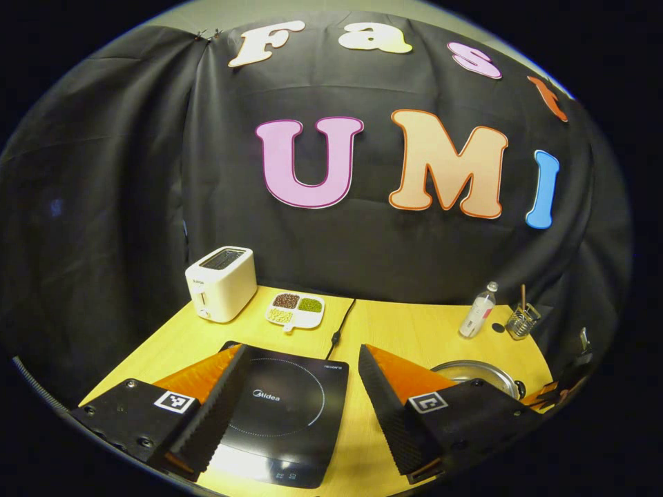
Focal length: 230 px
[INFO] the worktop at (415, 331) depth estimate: 52 centimeters
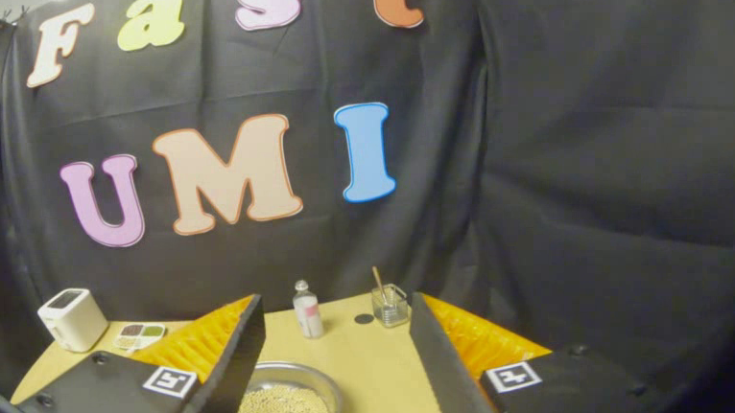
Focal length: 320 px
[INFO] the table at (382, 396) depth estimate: 54 centimeters
